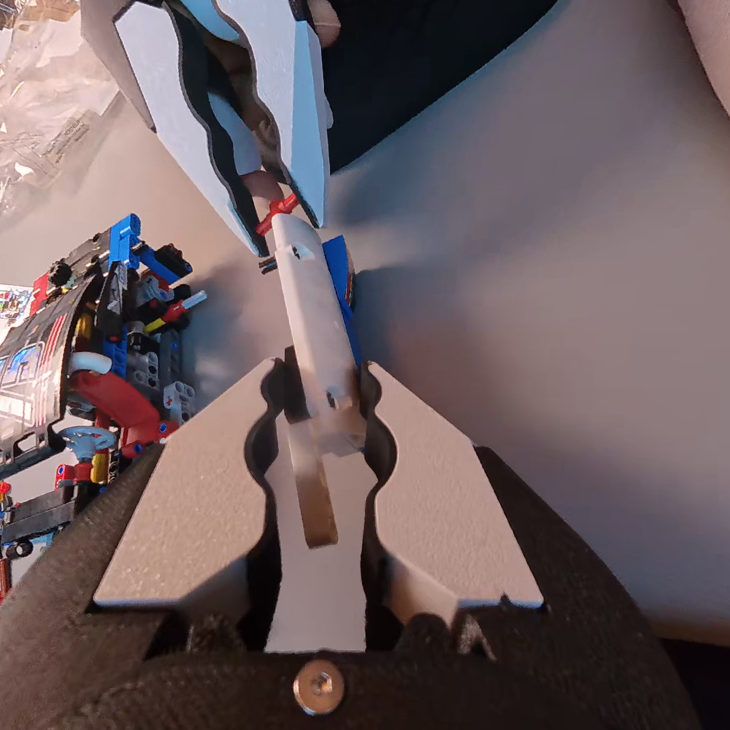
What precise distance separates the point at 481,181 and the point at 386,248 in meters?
0.050

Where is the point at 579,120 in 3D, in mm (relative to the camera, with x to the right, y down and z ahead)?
(87, -100, 193)

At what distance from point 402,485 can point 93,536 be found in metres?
0.058

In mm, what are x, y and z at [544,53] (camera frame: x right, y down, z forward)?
(80, -141, 215)

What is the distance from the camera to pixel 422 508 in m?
0.079

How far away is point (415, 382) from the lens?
0.175 m

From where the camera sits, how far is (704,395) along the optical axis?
13.6 cm

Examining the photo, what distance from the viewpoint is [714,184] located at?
0.161 metres

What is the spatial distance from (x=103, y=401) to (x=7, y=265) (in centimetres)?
34.0

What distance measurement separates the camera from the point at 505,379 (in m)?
0.161

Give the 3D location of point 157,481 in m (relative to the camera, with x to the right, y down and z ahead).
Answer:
(-0.043, 0.024, 0.078)

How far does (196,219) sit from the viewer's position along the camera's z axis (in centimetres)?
28.6

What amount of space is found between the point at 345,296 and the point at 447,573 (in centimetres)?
12.7

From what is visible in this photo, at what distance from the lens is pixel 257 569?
0.218 ft

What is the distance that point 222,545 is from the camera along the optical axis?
67 mm

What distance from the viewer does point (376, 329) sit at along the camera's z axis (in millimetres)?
192
